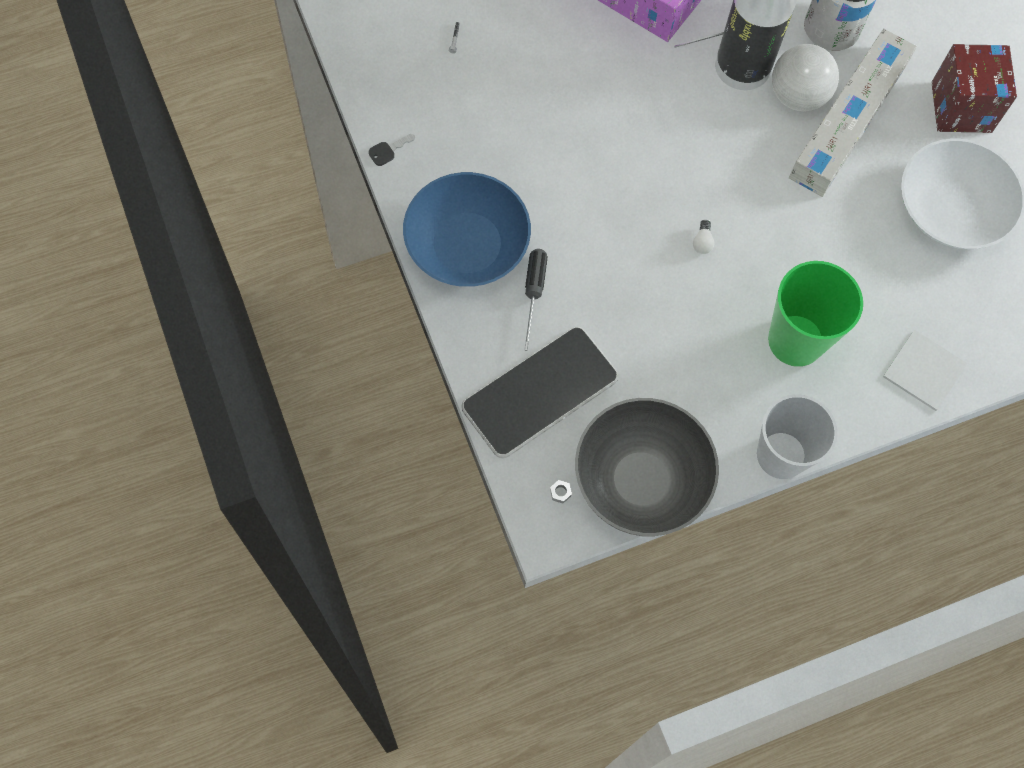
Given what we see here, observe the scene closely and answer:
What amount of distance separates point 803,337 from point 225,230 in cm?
141.4

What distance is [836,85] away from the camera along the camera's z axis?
1.452 m

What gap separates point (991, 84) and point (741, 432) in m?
0.472

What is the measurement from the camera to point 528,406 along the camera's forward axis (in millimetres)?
1351

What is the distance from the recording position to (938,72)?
58.55 inches

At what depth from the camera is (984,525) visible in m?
2.267

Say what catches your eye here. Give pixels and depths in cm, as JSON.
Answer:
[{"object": "cup", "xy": [814, 311], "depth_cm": 138.2}]

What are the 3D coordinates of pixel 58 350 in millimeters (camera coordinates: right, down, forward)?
(-800, -59, 2333)

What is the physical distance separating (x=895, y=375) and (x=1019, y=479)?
1053 mm

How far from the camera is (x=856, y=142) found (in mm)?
1456

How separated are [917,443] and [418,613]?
0.917 meters

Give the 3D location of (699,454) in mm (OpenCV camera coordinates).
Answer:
(187, 70, 1319)

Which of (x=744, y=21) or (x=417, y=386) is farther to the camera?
(x=417, y=386)

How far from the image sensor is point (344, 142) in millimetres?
2027

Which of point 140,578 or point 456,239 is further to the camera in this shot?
point 140,578

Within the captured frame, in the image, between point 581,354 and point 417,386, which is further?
point 417,386

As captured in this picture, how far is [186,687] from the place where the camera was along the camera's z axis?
2.135 metres

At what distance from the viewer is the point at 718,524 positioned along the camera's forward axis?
225.4 centimetres
